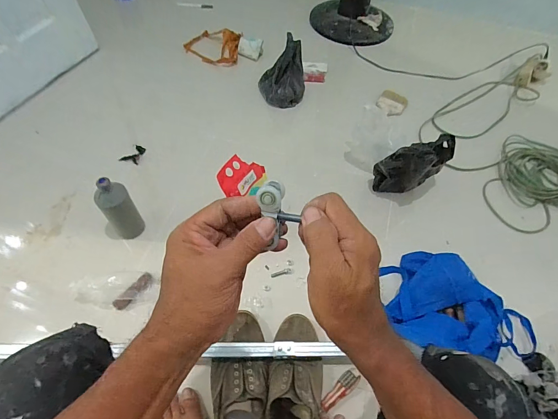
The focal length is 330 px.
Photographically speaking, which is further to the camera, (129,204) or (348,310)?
(129,204)

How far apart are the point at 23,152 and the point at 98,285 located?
66.9 centimetres

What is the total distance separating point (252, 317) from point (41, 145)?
94.0 cm

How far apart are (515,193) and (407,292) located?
54.6cm

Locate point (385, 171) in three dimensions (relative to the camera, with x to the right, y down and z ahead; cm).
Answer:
(29.8, -10.7, 92.2)

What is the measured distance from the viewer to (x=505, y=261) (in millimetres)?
911

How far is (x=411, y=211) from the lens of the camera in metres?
1.00

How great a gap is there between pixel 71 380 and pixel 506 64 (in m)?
1.77

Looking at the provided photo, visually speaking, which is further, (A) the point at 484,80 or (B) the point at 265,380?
(A) the point at 484,80

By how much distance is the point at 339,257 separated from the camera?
0.864 feet

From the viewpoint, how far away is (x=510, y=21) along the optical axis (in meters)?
1.38

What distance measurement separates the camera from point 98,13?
1.53m

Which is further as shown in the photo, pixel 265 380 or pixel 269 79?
pixel 269 79

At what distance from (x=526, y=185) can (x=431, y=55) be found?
0.87 meters

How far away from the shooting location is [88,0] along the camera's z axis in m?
1.49

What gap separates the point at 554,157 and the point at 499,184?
222 mm

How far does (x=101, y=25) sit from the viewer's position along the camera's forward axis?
61.18 inches

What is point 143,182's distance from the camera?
1026 mm

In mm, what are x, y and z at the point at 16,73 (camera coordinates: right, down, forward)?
(-859, -446, 1080)

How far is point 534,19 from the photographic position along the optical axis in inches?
52.18

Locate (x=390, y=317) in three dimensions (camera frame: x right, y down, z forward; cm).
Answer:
(26.3, 25.4, 77.8)

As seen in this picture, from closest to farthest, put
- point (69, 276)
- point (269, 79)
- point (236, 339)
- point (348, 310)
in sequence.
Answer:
point (348, 310), point (236, 339), point (69, 276), point (269, 79)

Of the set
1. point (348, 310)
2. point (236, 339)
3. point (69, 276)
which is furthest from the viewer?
point (69, 276)
